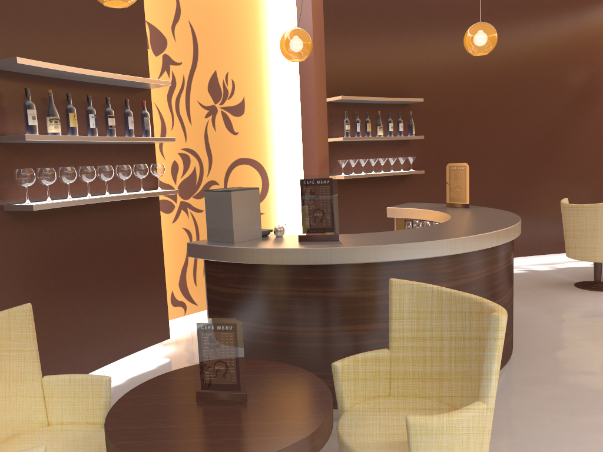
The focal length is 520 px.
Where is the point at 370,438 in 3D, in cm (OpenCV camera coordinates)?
(28, 87, 215)

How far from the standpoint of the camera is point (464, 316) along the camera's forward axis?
233 cm

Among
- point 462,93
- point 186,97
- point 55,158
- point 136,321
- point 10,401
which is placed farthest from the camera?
point 462,93

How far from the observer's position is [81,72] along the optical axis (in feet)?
11.4

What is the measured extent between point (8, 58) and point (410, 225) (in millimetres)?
3528

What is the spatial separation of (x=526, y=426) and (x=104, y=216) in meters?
3.22

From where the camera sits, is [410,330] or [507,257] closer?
[410,330]

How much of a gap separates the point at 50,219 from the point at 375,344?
2.33 m

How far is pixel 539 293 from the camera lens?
5.87 m

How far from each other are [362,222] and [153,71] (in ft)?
9.50

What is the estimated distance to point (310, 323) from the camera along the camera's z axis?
124 inches

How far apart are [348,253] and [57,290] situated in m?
2.08

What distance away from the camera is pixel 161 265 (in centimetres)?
447

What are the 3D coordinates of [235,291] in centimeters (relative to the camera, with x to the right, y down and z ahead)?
(-42, 41, 330)

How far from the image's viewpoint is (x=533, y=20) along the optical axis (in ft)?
23.1

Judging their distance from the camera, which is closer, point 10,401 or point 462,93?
point 10,401

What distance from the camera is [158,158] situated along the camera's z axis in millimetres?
5266

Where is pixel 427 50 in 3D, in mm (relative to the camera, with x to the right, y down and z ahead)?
(1593, -2210, 6588)

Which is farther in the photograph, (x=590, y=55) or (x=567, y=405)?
(x=590, y=55)

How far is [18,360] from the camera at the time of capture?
2325 millimetres

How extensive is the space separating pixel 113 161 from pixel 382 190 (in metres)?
3.45

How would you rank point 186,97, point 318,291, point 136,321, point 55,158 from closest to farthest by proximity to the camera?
1. point 318,291
2. point 55,158
3. point 136,321
4. point 186,97

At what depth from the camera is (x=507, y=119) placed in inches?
280
